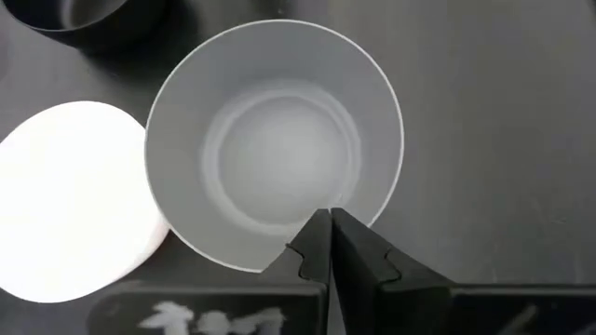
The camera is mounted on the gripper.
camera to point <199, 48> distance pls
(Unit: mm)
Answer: 208 millimeters
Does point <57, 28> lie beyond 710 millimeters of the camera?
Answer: no
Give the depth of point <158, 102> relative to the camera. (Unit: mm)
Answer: 202 millimeters
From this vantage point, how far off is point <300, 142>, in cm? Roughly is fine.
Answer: 26 centimeters
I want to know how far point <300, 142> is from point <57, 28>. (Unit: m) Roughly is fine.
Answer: 0.32 meters
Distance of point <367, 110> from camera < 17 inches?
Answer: yes
